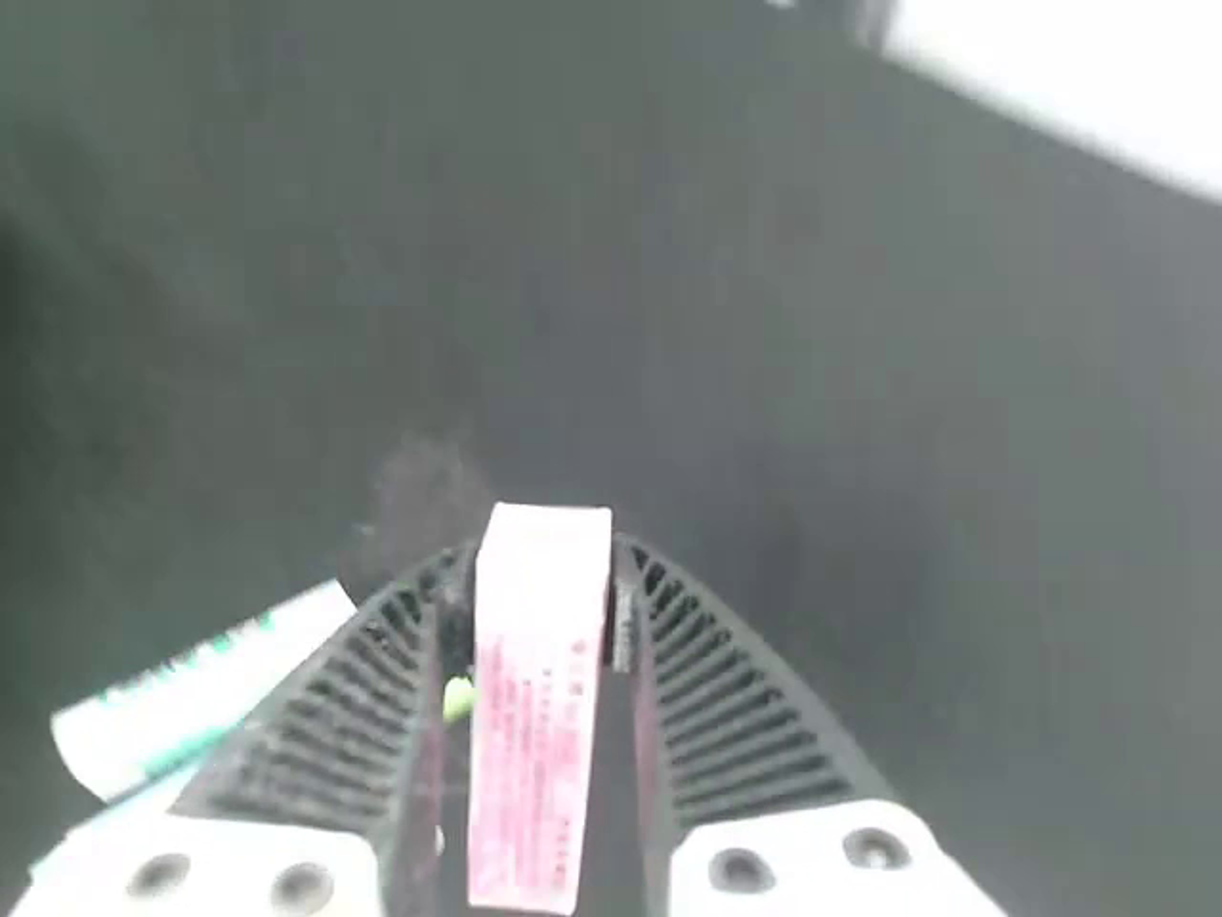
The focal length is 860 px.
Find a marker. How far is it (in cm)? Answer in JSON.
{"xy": [182, 709], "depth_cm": 24.5}
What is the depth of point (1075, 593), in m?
0.36
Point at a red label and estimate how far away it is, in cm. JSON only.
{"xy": [539, 705], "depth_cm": 12.2}
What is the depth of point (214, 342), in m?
0.29
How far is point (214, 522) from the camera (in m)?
0.27
